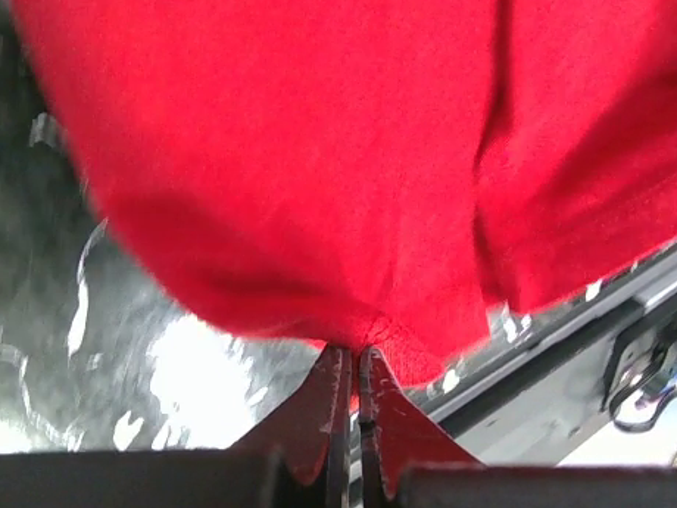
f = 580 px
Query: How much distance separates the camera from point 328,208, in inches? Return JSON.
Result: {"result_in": 6.9}
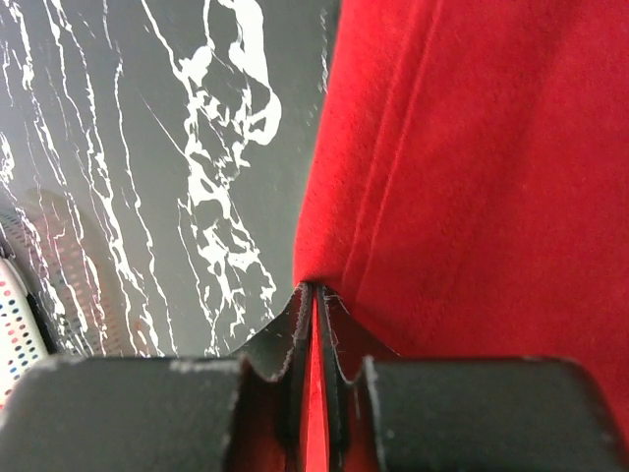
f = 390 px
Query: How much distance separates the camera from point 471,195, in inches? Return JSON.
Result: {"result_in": 4.2}
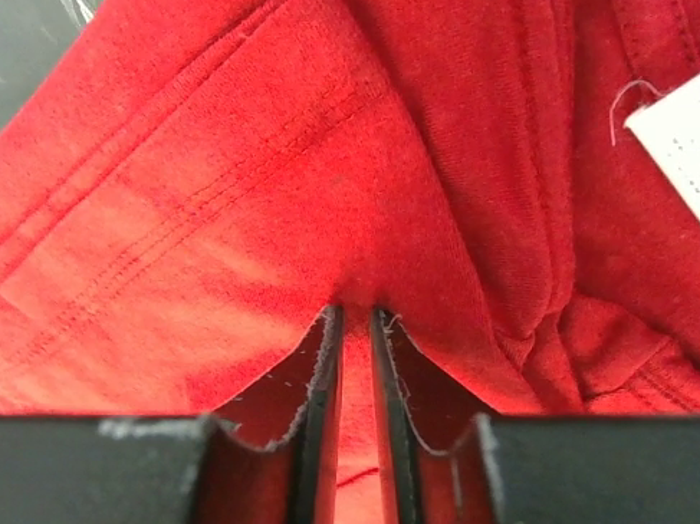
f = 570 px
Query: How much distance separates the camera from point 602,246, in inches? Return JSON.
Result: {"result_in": 5.1}
